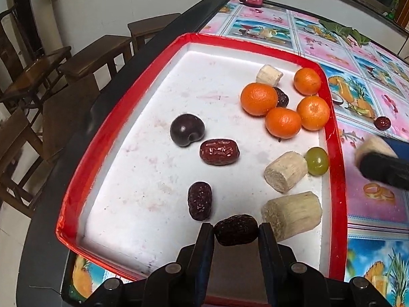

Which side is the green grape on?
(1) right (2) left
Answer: 1
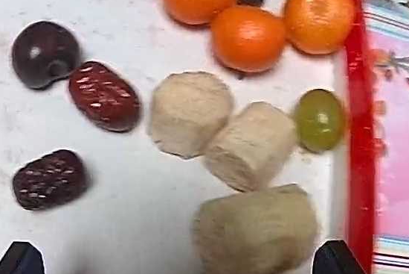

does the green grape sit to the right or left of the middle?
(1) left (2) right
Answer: 2
